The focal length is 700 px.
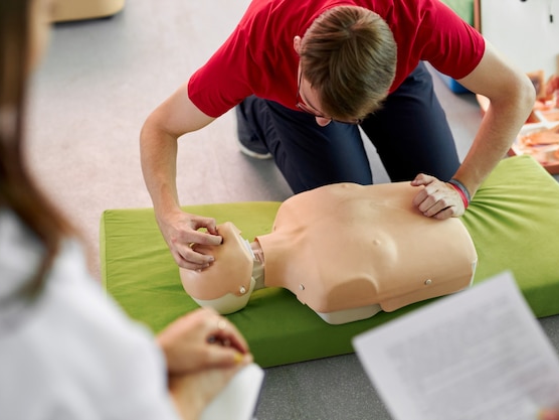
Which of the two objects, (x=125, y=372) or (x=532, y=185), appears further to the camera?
(x=532, y=185)

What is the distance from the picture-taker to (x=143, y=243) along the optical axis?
2.12 m

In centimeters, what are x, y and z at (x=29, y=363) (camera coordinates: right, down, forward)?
(-24, 15, 67)

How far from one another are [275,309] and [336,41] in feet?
2.48

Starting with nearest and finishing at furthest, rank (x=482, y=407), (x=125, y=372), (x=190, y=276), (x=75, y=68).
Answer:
(x=125, y=372)
(x=482, y=407)
(x=190, y=276)
(x=75, y=68)

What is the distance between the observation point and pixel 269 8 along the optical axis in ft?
5.74

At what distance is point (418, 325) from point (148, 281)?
1.11 m

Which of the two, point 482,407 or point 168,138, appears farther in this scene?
point 168,138

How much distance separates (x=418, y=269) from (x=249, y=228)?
59cm

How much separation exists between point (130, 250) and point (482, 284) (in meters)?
1.28

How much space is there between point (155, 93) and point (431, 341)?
2.35 meters

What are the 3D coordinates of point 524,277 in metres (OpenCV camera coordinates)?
(0.68, 0.19, 1.93)

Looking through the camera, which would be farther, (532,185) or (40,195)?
(532,185)

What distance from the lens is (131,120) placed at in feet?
9.77

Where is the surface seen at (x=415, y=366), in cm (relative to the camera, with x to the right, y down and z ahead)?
(20, 23, 104)

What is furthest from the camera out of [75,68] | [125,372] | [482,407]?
[75,68]

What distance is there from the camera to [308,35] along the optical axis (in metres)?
1.54

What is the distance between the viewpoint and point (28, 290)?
0.67 meters

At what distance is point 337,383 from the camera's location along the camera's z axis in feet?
6.18

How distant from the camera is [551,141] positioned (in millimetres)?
2639

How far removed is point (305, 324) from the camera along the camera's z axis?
185 cm

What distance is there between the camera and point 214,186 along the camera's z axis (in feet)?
8.70

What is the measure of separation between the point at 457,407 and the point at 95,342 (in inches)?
22.8
